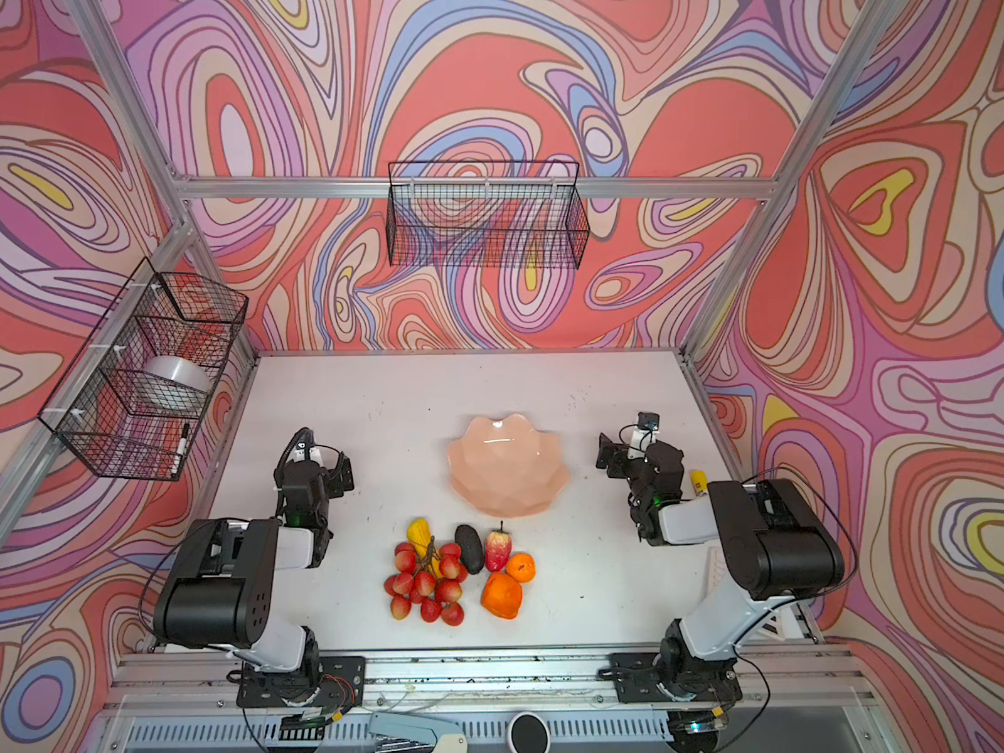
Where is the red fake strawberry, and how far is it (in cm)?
(498, 544), 85.0 cm
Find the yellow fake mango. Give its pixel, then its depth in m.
(419, 531), 0.871 m
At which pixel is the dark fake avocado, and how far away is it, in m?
(472, 553), 0.845 m
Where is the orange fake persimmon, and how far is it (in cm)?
(502, 592), 78.3 cm
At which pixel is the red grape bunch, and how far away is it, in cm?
(416, 580), 79.0 cm
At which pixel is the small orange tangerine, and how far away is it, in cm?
(521, 566), 83.2 cm
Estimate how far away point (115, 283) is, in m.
0.771
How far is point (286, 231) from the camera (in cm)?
101.4
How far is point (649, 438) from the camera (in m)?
0.830
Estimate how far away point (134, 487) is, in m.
0.825
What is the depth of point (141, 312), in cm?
78.5
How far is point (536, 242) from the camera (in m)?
1.050
